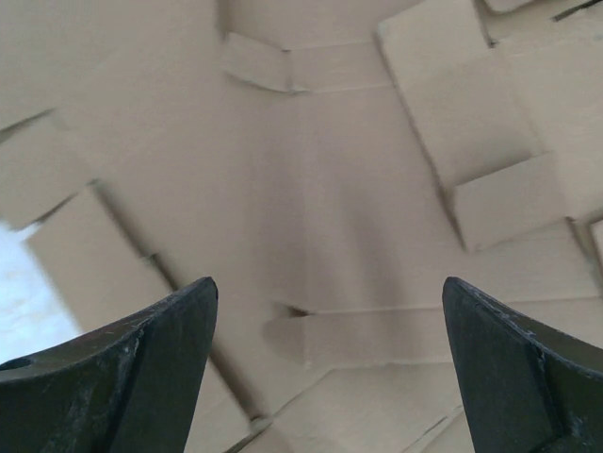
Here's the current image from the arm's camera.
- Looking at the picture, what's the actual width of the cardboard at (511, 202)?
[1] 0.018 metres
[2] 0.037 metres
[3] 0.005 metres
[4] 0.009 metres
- 2
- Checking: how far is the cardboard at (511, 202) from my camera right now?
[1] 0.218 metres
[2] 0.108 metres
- 1
